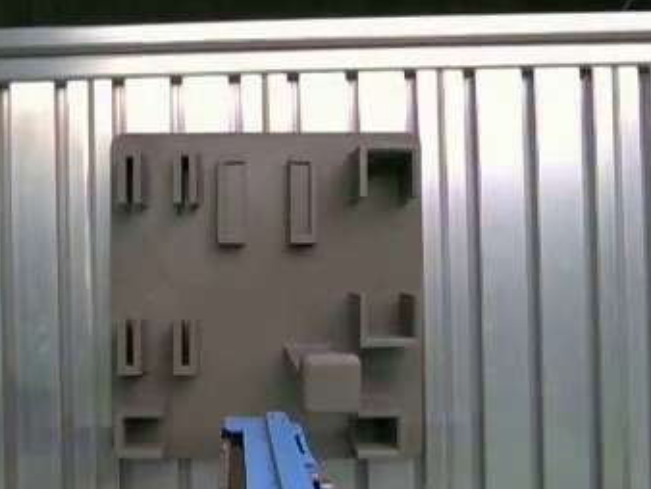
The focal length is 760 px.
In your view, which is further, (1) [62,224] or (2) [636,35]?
(2) [636,35]

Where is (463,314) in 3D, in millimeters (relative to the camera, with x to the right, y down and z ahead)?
(92, 48, 529)

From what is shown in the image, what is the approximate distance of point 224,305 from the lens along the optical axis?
19.68 inches

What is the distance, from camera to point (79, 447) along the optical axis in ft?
1.630

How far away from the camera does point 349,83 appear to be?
528 millimetres

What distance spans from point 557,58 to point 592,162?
2.93 inches

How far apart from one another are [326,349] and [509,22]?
25.3cm

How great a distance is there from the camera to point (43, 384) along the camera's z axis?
1.626 ft

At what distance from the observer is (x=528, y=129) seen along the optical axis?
540 millimetres

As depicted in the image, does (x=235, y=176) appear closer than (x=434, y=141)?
Yes

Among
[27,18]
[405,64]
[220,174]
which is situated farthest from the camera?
[27,18]

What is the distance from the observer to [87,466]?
19.56 inches

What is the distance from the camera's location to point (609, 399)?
0.538m

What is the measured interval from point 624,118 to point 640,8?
3.279ft

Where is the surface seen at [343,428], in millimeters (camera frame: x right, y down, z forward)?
(11, 123, 509)

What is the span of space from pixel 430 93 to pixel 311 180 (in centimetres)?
10.4

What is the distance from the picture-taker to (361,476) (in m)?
0.516
